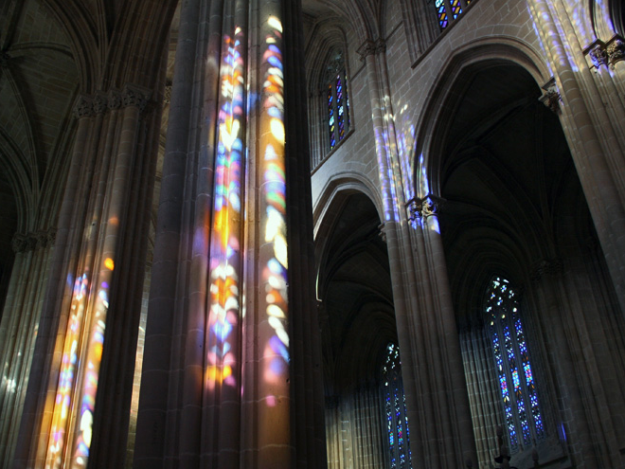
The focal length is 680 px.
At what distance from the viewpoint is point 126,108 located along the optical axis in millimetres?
11387

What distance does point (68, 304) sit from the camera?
31.9 feet

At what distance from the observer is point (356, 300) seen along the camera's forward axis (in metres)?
22.0

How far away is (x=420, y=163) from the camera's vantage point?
505 inches

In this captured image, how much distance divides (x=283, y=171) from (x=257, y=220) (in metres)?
0.52

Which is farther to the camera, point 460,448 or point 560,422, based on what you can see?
point 560,422

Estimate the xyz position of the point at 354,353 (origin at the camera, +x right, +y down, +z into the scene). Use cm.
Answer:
(134, 381, 2206)

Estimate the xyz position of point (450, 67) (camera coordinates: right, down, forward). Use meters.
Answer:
(2.52, -3.06, 12.65)

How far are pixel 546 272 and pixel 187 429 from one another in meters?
12.3

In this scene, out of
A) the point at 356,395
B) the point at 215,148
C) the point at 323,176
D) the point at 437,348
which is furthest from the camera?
the point at 356,395

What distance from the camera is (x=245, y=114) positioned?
6101 millimetres

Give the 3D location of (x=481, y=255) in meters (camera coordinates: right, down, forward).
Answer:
(4.50, 0.55, 18.57)

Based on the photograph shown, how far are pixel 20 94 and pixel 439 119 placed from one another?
33.8 feet

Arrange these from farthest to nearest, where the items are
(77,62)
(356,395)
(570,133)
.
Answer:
1. (356,395)
2. (77,62)
3. (570,133)

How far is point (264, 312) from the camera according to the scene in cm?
505

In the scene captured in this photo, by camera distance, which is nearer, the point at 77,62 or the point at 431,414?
the point at 431,414

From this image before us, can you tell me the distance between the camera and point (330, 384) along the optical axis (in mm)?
21871

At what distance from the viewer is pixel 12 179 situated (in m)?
17.3

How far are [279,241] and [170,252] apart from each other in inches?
36.1

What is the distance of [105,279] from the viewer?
9.64 meters

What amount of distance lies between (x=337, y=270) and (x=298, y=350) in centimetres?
1410

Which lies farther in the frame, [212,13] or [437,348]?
[437,348]

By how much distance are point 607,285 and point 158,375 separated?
12.1 meters
